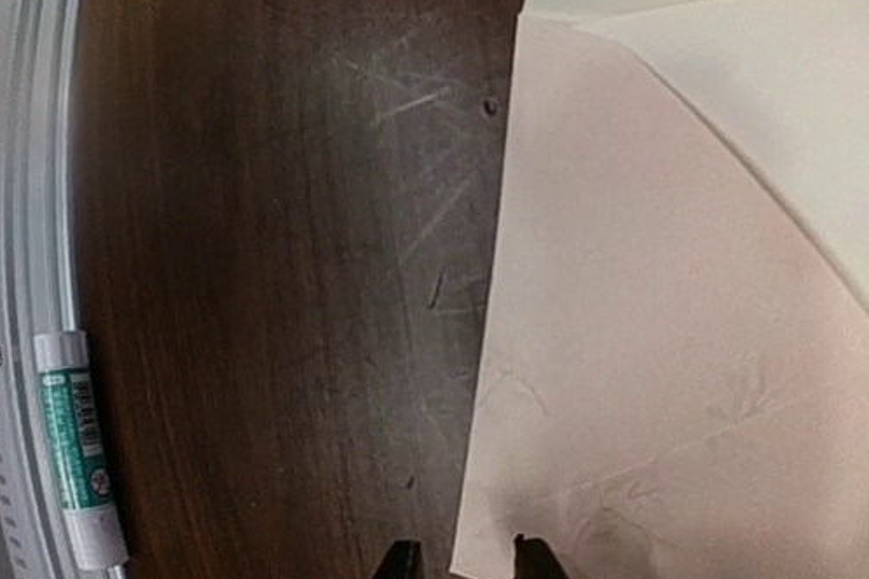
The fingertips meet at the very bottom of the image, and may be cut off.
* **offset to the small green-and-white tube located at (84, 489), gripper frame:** 4.9 in to the left, 1.9 in down and 2.0 in forward.
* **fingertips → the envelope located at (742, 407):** 2.1 in.
